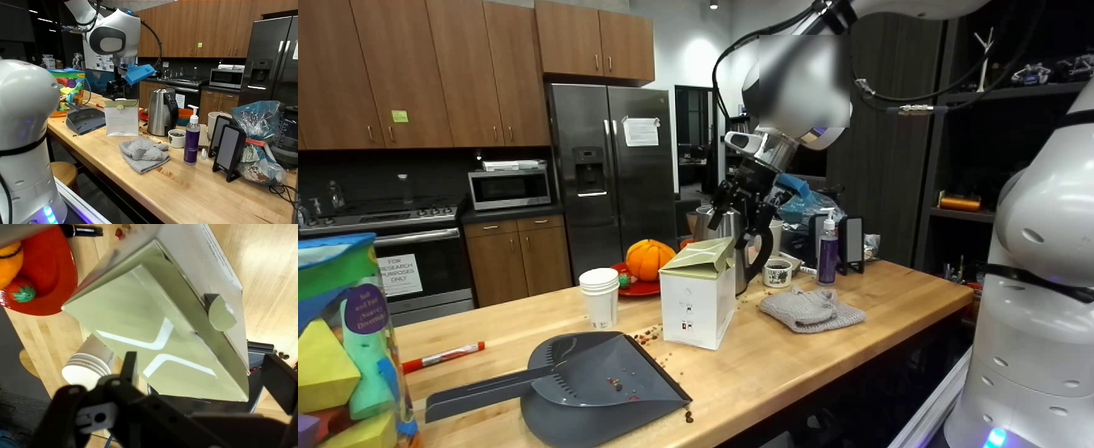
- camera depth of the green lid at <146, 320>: 0.19 meters.
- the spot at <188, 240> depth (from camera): 0.20 meters.
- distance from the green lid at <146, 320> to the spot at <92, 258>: 0.22 meters.
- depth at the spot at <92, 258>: 0.35 meters.
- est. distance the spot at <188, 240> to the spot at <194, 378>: 0.13 meters.
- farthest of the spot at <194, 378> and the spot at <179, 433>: The spot at <194, 378>.
